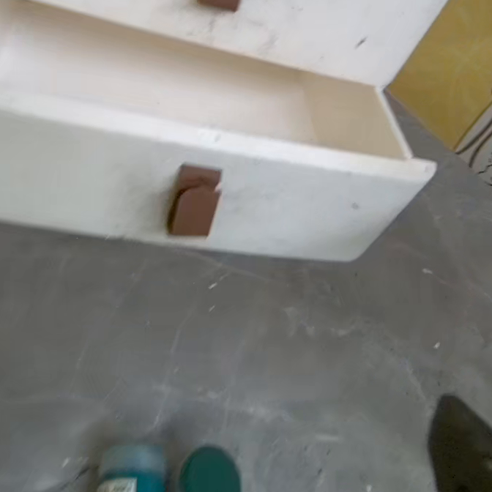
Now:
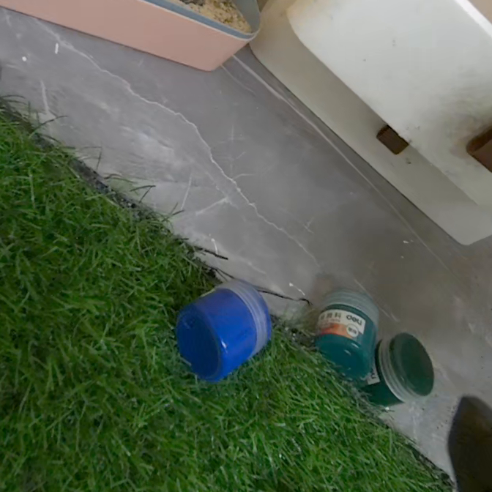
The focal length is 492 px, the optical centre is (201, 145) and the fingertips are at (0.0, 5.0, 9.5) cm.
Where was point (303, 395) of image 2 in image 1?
out of view
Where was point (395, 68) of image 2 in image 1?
[47, 191]
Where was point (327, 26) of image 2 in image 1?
out of view
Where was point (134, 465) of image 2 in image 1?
out of view
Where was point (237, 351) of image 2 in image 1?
out of view
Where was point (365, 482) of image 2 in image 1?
out of view
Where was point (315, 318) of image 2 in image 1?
out of view
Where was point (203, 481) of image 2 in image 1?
out of view
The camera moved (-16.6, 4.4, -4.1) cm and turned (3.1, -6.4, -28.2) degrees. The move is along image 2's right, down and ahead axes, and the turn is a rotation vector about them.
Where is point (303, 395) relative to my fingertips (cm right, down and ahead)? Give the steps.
In image 1: out of view, so can't triangulate
Depth by eye ≈ 25.3 cm
Right of the camera ≈ 5.3 cm
Down from the camera ≈ 12.1 cm
From the fingertips = (right, down, depth) - fingertips = (5.3, 12.1, 25.3) - (0.0, 5.0, 9.5) = (5.3, 7.1, 15.8) cm
If I closed now, would that point be between the fingertips? no
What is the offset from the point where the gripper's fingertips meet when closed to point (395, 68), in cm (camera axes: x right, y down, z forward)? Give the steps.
In image 1: (47, 191)
Lens distortion: small
With the camera's turn undone = (47, 191) rotated by (-3.1, 6.4, 28.2) degrees = (94, 152)
Parallax in x = 94 - 395 = -301 px
Pixels from centre = 94 - 201 = -107 px
Depth = (focal length * move right - pixels from centre * move ahead) / parallax = (492 * (-16.6) - (-107) * (-4.1)) / (-301) = (-8167.2 - 438.7) / (-301) = -8605.9 / (-301) = 28.6 cm
Right of the camera ≈ 11.3 cm
Down from the camera ≈ -4.2 cm
From the fingertips = (right, down, depth) - fingertips = (11.3, -4.2, 28.6) - (0.0, 5.0, 9.5) = (11.3, -9.2, 19.1) cm
If I closed now, would that point be between the fingertips? no
